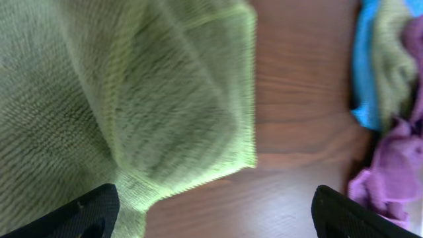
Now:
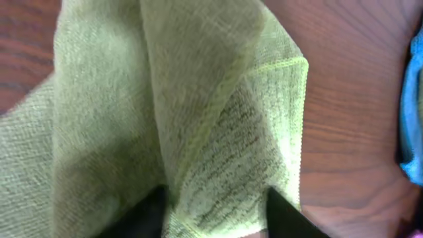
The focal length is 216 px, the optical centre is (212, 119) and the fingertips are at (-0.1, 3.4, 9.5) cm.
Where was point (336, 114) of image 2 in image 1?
[289, 66]
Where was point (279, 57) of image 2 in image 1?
[219, 6]
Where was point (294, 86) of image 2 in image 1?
[242, 38]
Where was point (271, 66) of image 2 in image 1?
[212, 17]
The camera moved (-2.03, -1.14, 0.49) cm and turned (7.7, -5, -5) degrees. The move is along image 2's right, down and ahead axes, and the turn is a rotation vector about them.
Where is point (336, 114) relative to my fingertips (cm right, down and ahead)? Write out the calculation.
Same point in image 1: (289, 66)
Lens distortion: small
With the camera's turn undone = (289, 66) rotated by (-7.7, 5, 5) degrees = (312, 102)
Parallax in x = 312 - 336 = -24 px
Pixels from centre = 312 - 212 = 100 px
Depth = (focal length × move right - pixels from centre × move ahead) / parallax = (216 × (-2.03) - 100 × 0.49) / (-24) = (-438.48 - 49) / (-24) = -487.48 / (-24) = 20.3 cm
Right of the camera ≈ 11.8 cm
Down from the camera ≈ -0.4 cm
From the fingertips = (right, down, depth) - fingertips = (11.8, -0.4, 20.3) - (-0.1, 3.4, 9.5) = (11.9, -3.8, 10.8) cm
If I closed now, would that point be between the fingertips? no
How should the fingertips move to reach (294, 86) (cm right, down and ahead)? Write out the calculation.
Same point in image 1: (242, 38)
Lens distortion: small
With the camera's turn undone = (242, 38) rotated by (-7.7, 5, 5) degrees = (266, 72)
Parallax in x = 266 - 294 = -28 px
Pixels from centre = 266 - 212 = 54 px
Depth = (focal length × move right - pixels from centre × move ahead) / parallax = (216 × (-2.03) - 54 × 0.49) / (-28) = (-438.48 - 26.46) / (-28) = -464.94 / (-28) = 16.6 cm
Right of the camera = (x - centre x) × depth / focal length = (294 - 212) × 16.6 / 216 = 6.3 cm
Down from the camera = (y - centre y) × depth / focal length = (86 - 119) × 16.6 / 216 = -2.5 cm
From the fingertips = (right, down, depth) - fingertips = (6.3, -2.5, 16.6) - (-0.1, 3.4, 9.5) = (6.4, -5.9, 7.1) cm
If I closed now, would that point be between the fingertips? no
